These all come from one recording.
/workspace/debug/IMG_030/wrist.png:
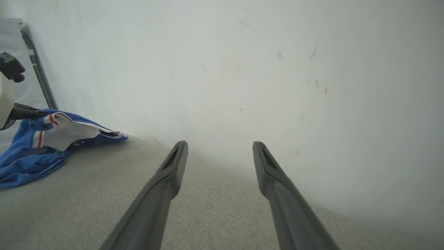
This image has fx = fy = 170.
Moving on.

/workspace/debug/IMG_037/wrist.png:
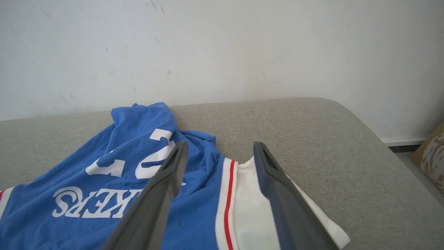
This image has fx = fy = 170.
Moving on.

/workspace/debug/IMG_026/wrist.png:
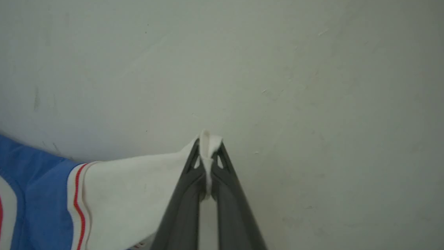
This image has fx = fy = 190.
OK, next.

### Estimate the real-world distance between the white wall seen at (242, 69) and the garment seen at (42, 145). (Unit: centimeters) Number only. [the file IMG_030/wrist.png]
48.7

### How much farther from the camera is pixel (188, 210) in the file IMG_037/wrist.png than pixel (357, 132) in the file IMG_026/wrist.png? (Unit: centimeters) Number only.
2.7

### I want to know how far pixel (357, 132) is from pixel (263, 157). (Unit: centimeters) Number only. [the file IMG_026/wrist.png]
8.2

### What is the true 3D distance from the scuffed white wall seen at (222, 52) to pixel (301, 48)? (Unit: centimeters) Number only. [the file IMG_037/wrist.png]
20.4

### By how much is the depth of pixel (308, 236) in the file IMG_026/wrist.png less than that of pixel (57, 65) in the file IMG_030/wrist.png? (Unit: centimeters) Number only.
84.7

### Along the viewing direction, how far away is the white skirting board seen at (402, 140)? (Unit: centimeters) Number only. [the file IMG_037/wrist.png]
63.2

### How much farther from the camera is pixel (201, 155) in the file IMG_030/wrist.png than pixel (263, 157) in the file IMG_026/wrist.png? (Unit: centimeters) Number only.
40.5

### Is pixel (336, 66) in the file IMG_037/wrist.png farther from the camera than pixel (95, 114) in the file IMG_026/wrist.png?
Yep

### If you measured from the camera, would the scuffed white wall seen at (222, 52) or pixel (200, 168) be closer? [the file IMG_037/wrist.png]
pixel (200, 168)

